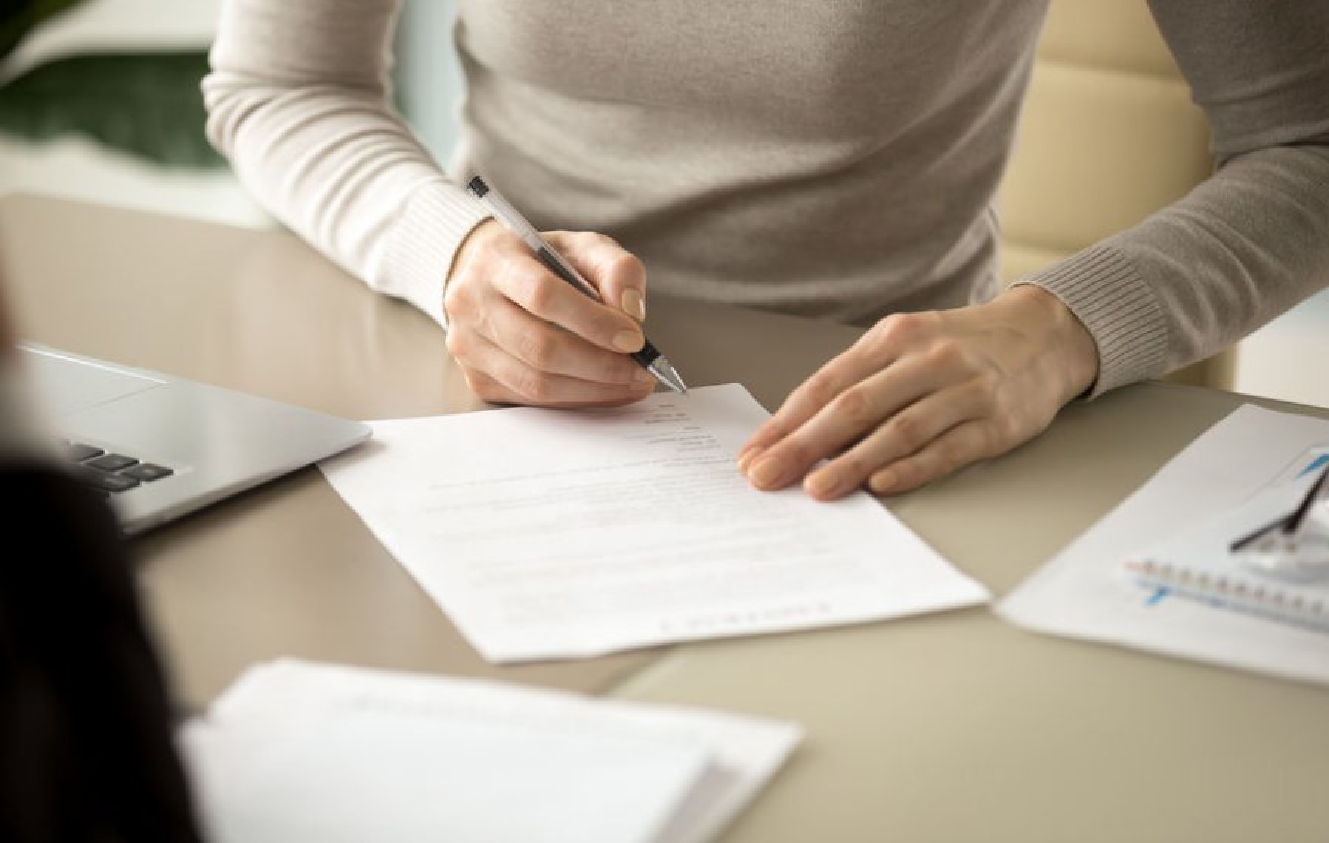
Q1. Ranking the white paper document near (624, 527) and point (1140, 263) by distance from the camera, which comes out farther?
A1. Point (1140, 263)

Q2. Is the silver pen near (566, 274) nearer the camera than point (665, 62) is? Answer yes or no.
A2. Yes

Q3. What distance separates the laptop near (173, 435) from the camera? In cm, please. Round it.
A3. Roughly 99 cm

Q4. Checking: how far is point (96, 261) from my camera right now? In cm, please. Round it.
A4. Roughly 126 cm

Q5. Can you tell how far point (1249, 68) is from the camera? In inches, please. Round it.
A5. Roughly 49 in

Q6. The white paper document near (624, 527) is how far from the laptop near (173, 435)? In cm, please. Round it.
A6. Roughly 21 cm

